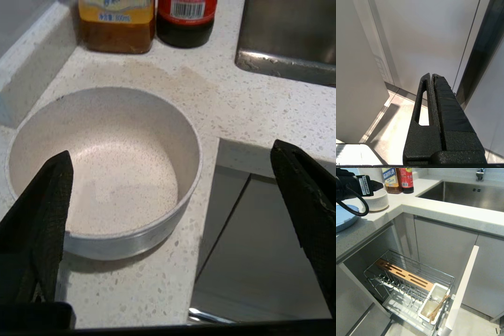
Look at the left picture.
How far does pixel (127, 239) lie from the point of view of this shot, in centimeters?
15.4

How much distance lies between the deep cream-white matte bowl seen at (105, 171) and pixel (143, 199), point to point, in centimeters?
3.8

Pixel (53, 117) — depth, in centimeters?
20.2

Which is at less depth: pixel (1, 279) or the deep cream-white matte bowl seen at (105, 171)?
pixel (1, 279)

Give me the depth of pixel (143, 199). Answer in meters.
0.214

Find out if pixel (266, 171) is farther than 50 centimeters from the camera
no

